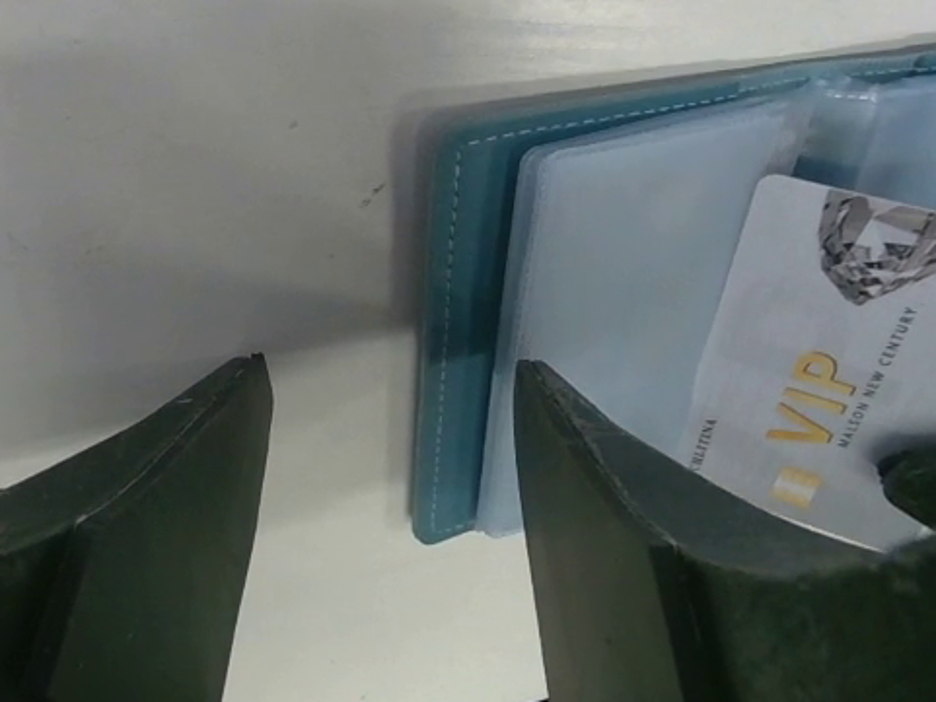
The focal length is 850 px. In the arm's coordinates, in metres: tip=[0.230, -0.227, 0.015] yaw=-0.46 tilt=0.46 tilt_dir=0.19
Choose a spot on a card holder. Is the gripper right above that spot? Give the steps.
Card holder: pixel (477, 146)
Going straight down, the gripper lands at: (374, 338)
Offset right in the picture ≈ 0.018 m
Offset up in the picture ≈ 0.038 m
Picture right, in the arm's axes = (cos(yaw), sin(yaw)) = (cos(-0.46), sin(-0.46)) = (0.896, -0.444)
Picture up, in the arm's axes = (-sin(yaw), cos(yaw)) = (0.444, 0.896)
Move = offset right · picture right + offset up · picture up = 0.018 · (0.896, -0.444) + 0.038 · (0.444, 0.896) = (0.033, 0.026) m
New position = tip + move = (0.230, -0.227) + (0.033, 0.026) = (0.263, -0.201) m
Length of the move = √(0.033² + 0.026²) = 0.042 m
Lined up (within 0.02 m)? 0.042 ≥ 0.02, so no
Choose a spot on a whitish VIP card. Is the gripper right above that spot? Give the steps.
Whitish VIP card: pixel (896, 302)
Going straight down, the gripper lands at: (374, 338)
Offset right in the picture ≈ 0.096 m
Offset up in the picture ≈ 0.003 m
Picture right, in the arm's axes = (cos(yaw), sin(yaw)) = (cos(-0.46), sin(-0.46)) = (0.896, -0.444)
Picture up, in the arm's axes = (-sin(yaw), cos(yaw)) = (0.444, 0.896)
Move = offset right · picture right + offset up · picture up = 0.096 · (0.896, -0.444) + 0.003 · (0.444, 0.896) = (0.087, -0.040) m
New position = tip + move = (0.230, -0.227) + (0.087, -0.040) = (0.317, -0.267) m
Length of the move = √(0.087² + (-0.040)²) = 0.096 m
Lined up (within 0.02 m)? 0.096 ≥ 0.02, so no
